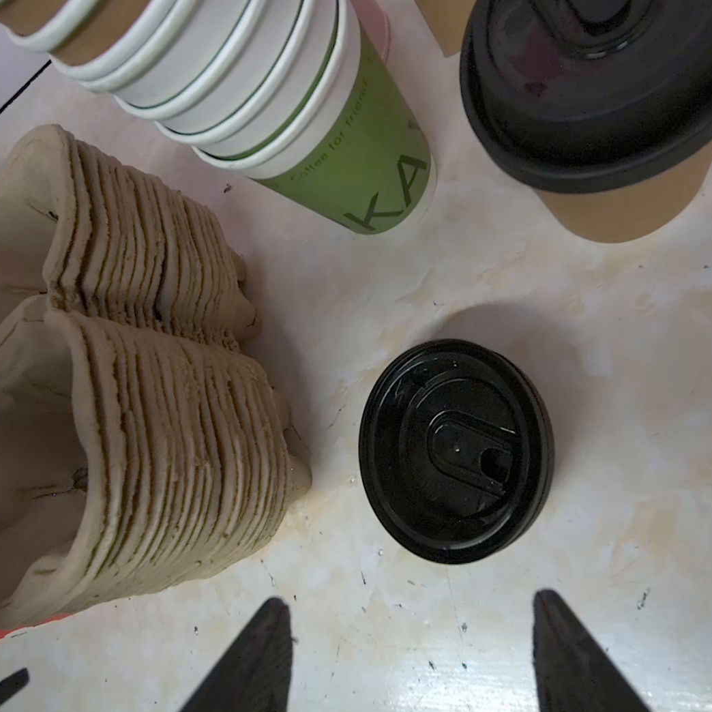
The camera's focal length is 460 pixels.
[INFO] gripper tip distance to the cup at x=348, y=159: 0.170 m
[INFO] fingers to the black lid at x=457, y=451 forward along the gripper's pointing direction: 0.115 m
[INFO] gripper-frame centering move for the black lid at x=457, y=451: right 0.020 m; down 0.045 m
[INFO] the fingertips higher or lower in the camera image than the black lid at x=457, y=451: lower
